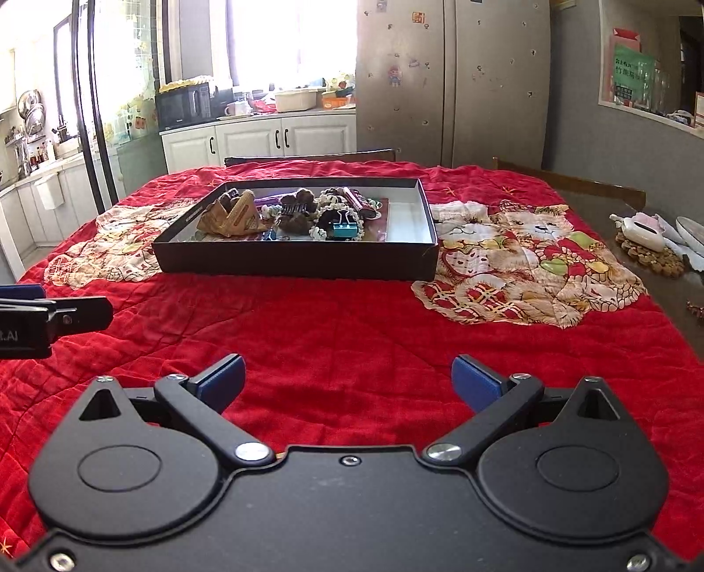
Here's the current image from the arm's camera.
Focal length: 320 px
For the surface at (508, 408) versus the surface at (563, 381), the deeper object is the surface at (563, 381).
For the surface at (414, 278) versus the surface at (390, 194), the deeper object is the surface at (390, 194).
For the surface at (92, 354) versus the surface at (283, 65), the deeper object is the surface at (283, 65).
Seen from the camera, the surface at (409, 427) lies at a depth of 18.5 cm.
